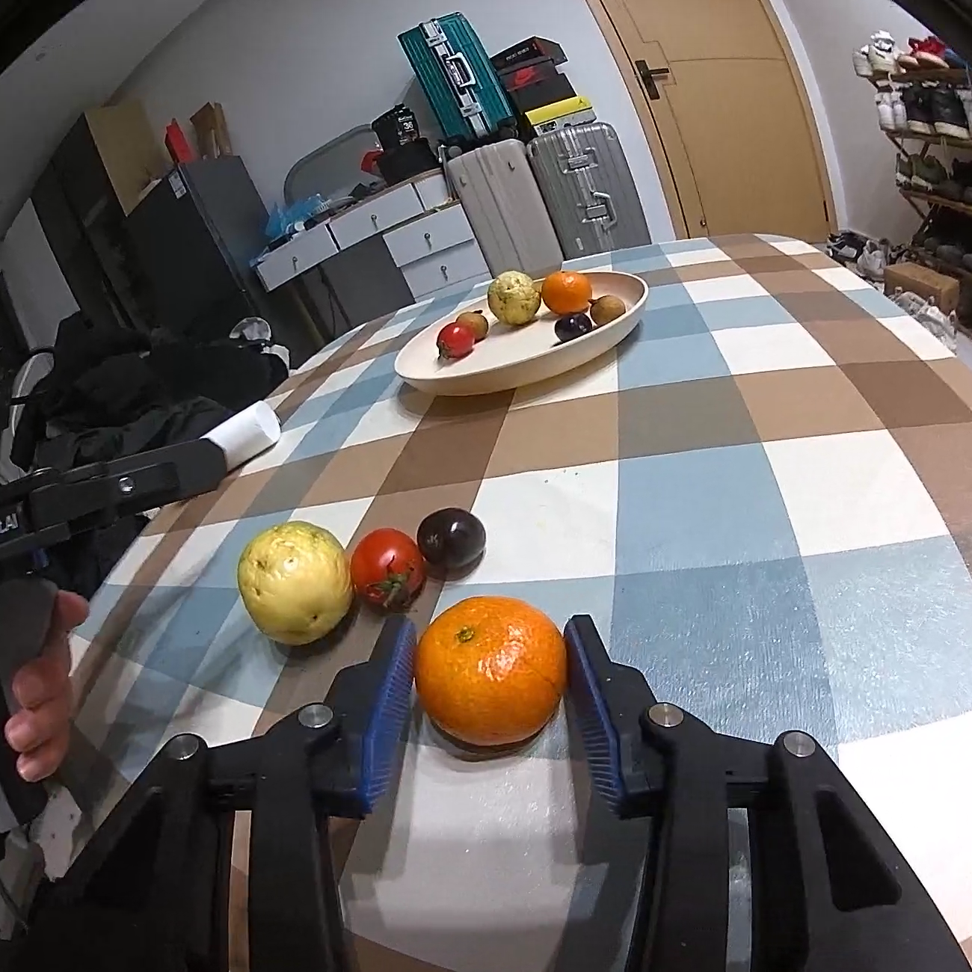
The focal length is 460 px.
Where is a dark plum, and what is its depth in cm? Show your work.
Location: (450, 537)
Edge pixels: (421, 552), (481, 523)
Size in the image = √((481 - 421)² + (552 - 523)²) = 67 px
Actual size ≈ 2.7 cm
Distance from the camera = focal length × actual size / size in the image = 460 × 2.7 / 67 = 18.5 cm
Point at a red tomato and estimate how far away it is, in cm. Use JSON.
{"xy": [386, 569], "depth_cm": 17.4}
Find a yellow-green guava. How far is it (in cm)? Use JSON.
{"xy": [293, 584], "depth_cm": 16.3}
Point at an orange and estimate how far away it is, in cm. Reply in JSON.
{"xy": [491, 677], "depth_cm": 11.5}
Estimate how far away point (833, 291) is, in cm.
27.6
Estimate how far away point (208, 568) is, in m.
0.287
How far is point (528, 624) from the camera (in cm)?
12.5
